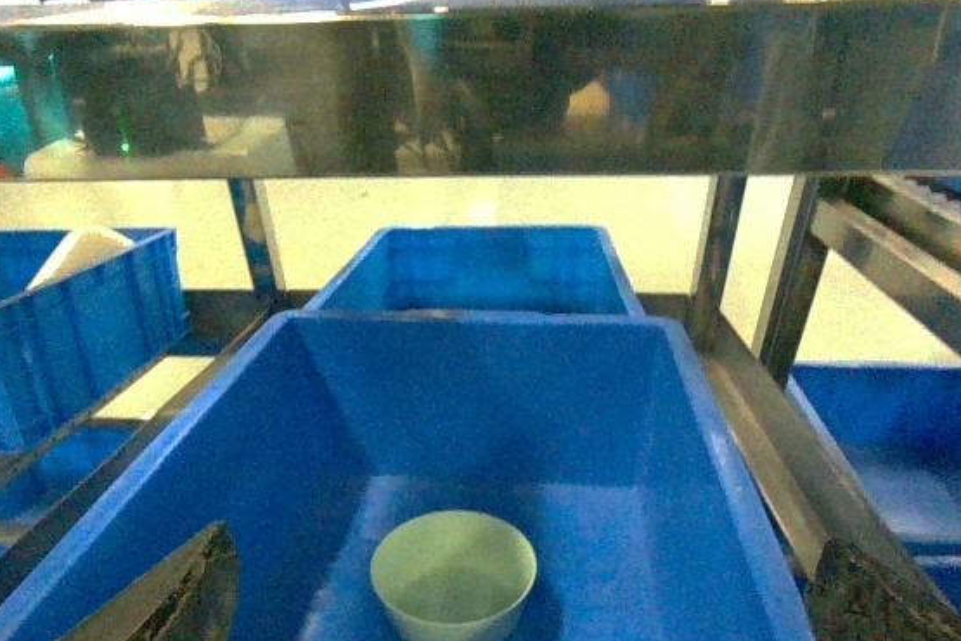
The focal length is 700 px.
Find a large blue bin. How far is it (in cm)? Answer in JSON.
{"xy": [445, 267], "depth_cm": 103.6}
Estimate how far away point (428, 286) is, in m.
1.046
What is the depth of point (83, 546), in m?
0.348
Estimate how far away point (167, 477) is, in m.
0.419
